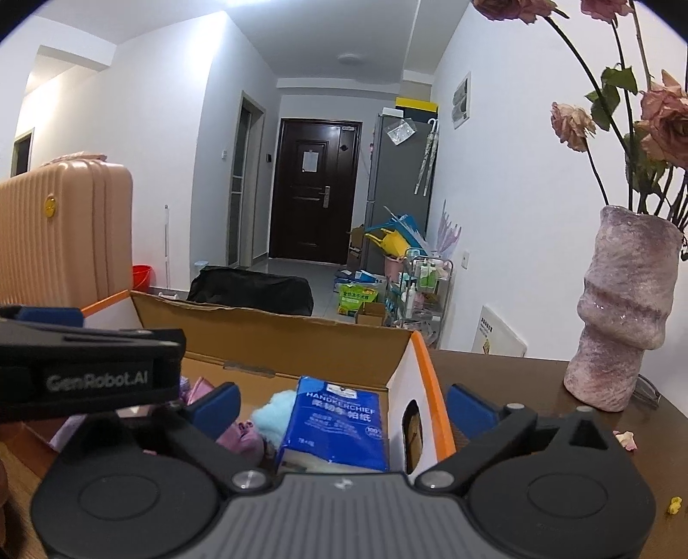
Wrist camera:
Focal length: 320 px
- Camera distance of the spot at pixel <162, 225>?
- 241.8 cm.
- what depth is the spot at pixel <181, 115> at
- 210.2 cm.
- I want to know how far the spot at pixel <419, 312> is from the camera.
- 194.3 cm.
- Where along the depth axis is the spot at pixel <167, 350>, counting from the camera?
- 8.3 cm.
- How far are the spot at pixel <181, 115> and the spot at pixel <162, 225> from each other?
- 99.2 cm.
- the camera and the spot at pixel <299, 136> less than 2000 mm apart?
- No.
